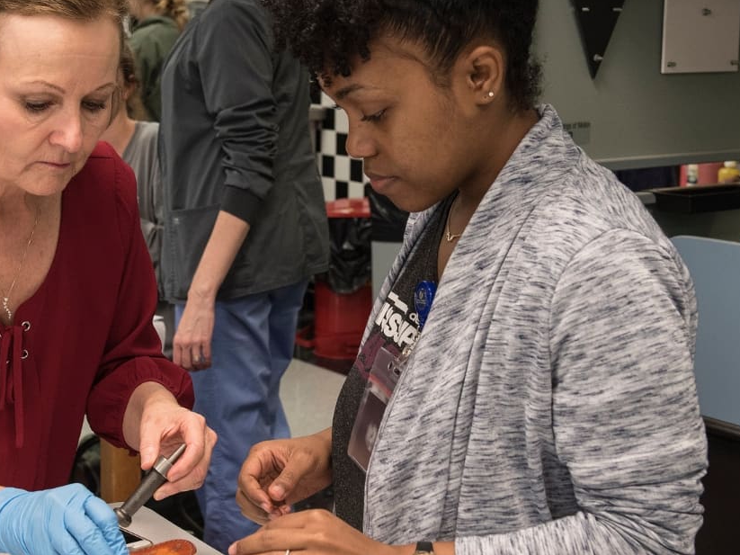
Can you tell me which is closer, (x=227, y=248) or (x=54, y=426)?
(x=54, y=426)

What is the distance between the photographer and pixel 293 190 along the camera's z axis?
3.13 metres

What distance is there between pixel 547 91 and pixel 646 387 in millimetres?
1453

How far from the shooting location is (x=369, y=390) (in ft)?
4.78

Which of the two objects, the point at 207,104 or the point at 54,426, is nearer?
the point at 54,426

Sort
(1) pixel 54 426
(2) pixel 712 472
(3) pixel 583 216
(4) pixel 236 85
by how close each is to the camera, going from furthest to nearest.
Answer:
1. (4) pixel 236 85
2. (2) pixel 712 472
3. (1) pixel 54 426
4. (3) pixel 583 216

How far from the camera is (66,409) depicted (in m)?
1.70

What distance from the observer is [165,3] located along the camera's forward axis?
166 inches

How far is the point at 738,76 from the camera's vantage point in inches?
114

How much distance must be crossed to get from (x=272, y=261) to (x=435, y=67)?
6.06 feet

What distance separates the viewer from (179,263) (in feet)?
10.3

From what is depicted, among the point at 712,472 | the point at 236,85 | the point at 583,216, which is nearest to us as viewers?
the point at 583,216

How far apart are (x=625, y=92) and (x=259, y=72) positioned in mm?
829

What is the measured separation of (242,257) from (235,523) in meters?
0.68

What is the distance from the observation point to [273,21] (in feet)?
4.72

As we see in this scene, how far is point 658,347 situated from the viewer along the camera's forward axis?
112 cm

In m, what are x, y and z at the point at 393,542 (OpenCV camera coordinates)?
(0.02, 0.27, 1.31)

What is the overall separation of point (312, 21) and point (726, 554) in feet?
5.10

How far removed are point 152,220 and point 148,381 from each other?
182 centimetres

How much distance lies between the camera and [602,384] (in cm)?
113

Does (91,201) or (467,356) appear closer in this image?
(467,356)

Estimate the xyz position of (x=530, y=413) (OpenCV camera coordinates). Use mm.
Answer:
(147, 126, 1183)

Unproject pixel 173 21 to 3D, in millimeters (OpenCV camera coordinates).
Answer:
(-664, -868, 4237)
